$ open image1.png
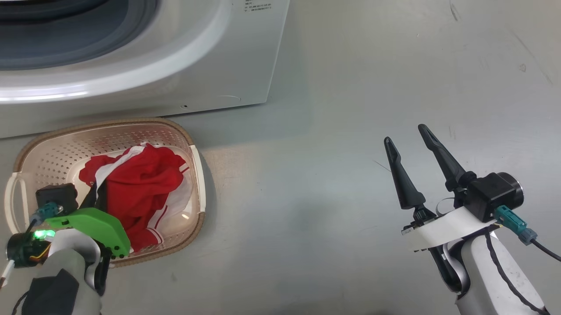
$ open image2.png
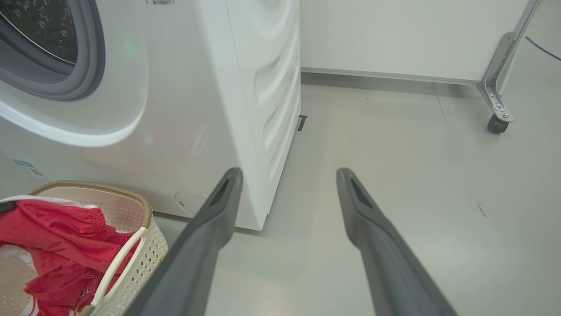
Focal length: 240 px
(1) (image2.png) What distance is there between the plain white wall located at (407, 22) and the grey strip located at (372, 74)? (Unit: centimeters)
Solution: 17.9 cm.
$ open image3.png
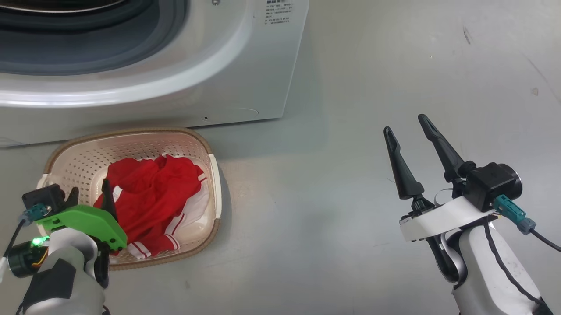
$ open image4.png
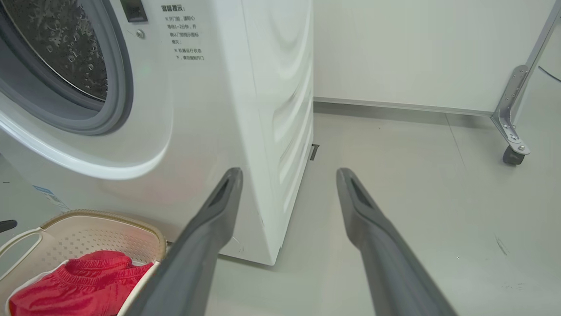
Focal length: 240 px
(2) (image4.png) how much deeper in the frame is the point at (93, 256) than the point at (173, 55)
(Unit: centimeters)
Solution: 18.9 cm.
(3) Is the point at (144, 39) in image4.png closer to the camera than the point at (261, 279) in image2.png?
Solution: Yes.
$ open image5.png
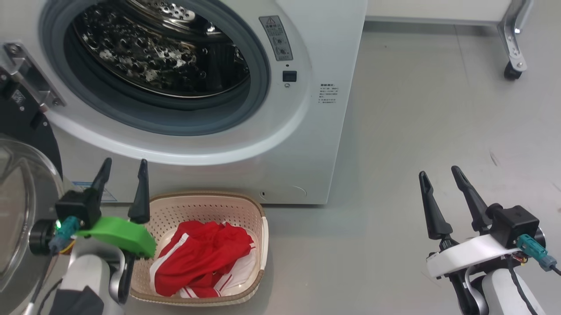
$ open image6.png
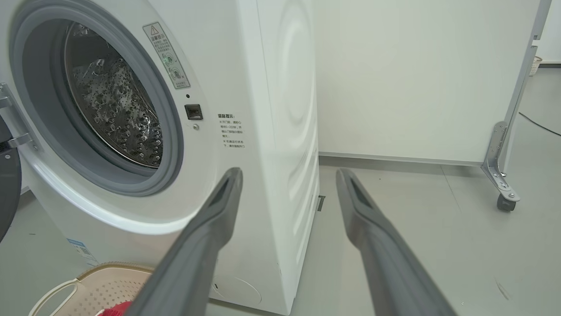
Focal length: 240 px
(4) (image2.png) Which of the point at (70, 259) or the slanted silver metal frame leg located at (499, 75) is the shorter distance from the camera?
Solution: The point at (70, 259).
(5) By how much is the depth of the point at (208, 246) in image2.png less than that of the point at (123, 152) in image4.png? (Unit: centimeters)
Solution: 29.7 cm.
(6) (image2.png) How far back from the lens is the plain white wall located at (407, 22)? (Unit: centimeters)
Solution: 70.1 cm.
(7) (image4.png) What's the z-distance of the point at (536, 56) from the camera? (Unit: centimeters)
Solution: 62.8 cm.
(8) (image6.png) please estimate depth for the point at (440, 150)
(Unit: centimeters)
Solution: 84.3 cm.
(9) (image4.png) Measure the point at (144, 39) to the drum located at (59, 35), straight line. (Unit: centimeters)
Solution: 29.6 cm.
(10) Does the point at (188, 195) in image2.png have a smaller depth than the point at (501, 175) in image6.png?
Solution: Yes.
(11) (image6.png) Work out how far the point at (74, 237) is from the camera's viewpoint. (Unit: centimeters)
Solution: 55.8 cm.
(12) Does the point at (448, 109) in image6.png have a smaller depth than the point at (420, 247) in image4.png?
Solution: No.
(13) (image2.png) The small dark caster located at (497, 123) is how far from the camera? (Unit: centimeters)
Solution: 66.2 cm.
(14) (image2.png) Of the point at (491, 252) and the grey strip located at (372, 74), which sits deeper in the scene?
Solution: The grey strip located at (372, 74).
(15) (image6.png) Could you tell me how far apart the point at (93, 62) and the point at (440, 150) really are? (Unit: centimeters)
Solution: 100.4 cm.
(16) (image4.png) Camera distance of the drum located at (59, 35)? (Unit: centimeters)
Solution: 39.3 cm.
